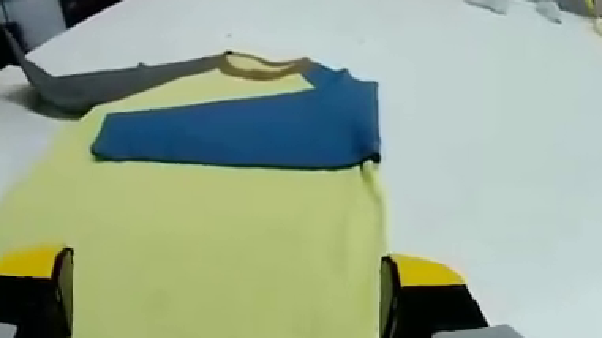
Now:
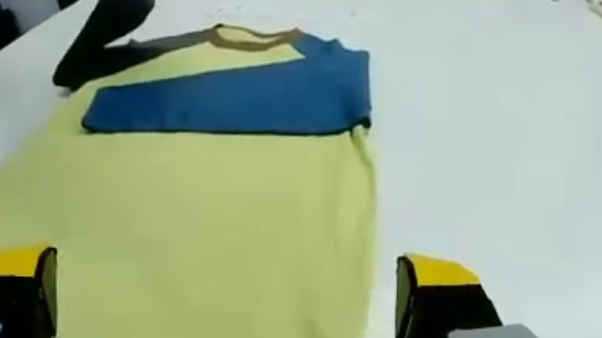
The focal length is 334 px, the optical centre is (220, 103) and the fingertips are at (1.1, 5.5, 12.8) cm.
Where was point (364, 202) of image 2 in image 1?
[373, 238]
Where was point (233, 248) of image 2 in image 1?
[243, 281]
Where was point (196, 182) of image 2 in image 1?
[207, 214]
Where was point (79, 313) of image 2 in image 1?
out of view
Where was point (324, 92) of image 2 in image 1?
[334, 124]
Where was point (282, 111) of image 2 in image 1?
[292, 143]
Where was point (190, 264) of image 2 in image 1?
[200, 296]
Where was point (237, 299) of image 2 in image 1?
[246, 331]
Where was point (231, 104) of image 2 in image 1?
[241, 135]
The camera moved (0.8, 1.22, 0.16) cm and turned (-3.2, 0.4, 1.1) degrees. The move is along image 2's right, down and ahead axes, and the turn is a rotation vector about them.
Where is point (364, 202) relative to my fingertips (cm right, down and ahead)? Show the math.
Same point in image 1: (373, 238)
Lens distortion: too large to triangulate
Estimated depth: about 22.0 cm
Right of the camera: about 10.4 cm
Down from the camera: about 7.2 cm
From the fingertips = (right, down, depth) - fingertips = (10.4, 7.2, 22.0) - (1.1, 5.5, 12.8) = (9.3, 1.7, 9.2) cm
Would the fingertips close on that exact spot? no
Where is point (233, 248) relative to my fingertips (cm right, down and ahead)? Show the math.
Same point in image 1: (243, 281)
Lens distortion: too large to triangulate
Estimated depth: about 20.9 cm
Right of the camera: about 0.8 cm
Down from the camera: about 9.7 cm
From the fingertips = (right, down, depth) - fingertips = (0.8, 9.7, 20.9) - (1.1, 5.5, 12.8) = (-0.3, 4.2, 8.1) cm
Would the fingertips close on that exact spot? no
